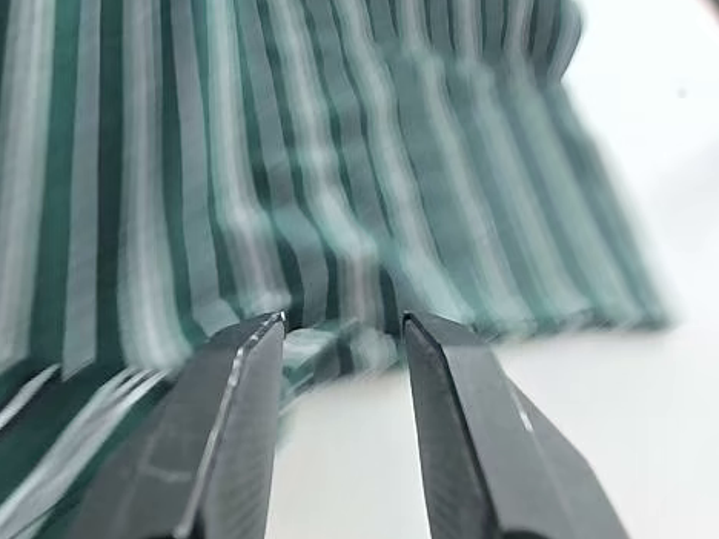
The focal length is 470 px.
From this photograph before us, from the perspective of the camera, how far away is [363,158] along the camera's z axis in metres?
0.22

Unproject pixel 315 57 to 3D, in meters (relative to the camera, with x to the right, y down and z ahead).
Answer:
(-0.022, -0.104, 0.240)

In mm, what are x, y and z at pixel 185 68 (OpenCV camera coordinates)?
(-71, -81, 193)

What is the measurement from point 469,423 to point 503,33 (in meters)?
0.30

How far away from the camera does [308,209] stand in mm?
189

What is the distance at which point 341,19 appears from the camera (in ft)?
0.86

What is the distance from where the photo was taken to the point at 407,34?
27.5cm

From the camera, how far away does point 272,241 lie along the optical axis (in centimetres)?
17.2

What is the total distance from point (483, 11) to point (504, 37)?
20mm

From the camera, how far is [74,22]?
18.6 cm

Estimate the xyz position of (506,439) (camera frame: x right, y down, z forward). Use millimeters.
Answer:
(19, 22, 59)

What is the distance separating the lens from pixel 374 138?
230 millimetres

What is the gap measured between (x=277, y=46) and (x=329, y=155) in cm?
6.5

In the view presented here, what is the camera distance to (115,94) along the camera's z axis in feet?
0.59

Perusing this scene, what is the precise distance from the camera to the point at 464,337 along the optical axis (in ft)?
0.26

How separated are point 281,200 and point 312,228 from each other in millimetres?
19

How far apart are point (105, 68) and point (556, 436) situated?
199mm
